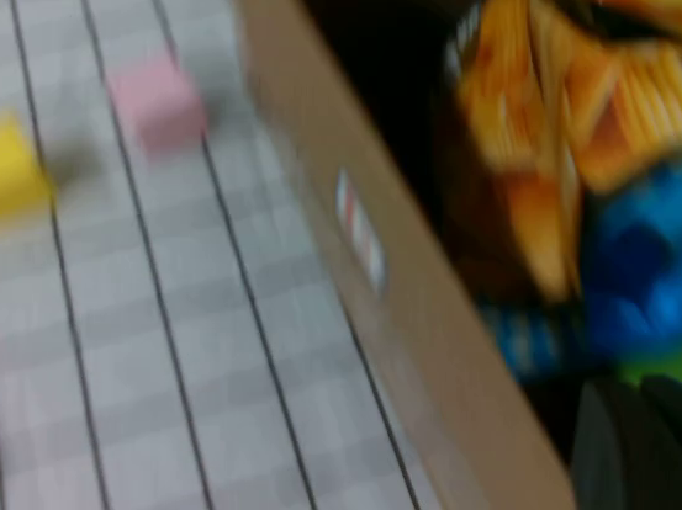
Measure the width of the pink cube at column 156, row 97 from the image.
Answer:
36 mm
